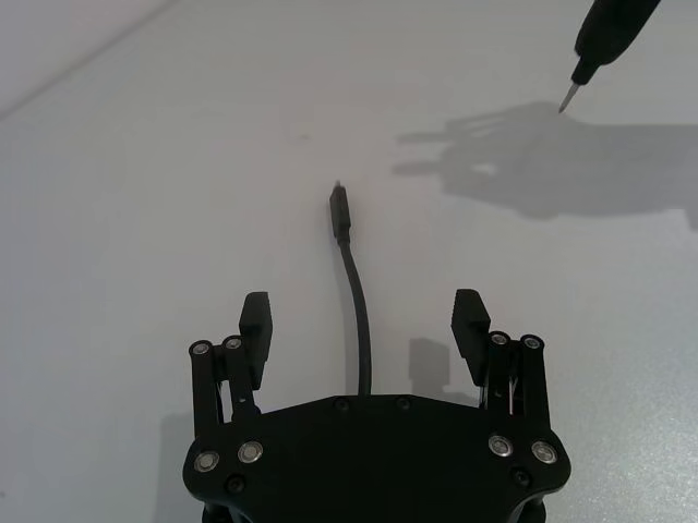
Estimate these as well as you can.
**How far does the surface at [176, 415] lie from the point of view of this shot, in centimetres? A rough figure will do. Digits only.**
17

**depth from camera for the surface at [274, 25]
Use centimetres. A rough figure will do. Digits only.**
40

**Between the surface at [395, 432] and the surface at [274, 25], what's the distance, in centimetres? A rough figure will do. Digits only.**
40

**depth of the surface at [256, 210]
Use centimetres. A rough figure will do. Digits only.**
24

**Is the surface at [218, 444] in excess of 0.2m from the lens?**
No

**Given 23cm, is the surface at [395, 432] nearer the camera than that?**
Yes

